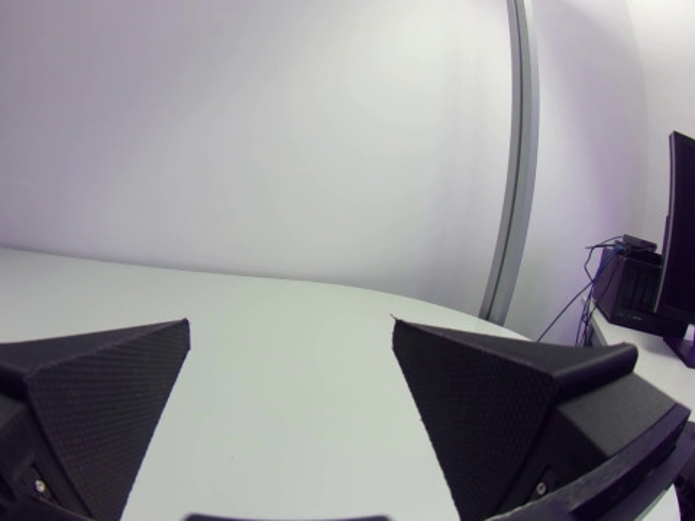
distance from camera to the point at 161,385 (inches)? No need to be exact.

3 in

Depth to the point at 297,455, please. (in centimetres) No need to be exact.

27 cm

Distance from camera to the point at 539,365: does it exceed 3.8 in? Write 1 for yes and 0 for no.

0

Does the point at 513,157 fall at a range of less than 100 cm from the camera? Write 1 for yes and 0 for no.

1

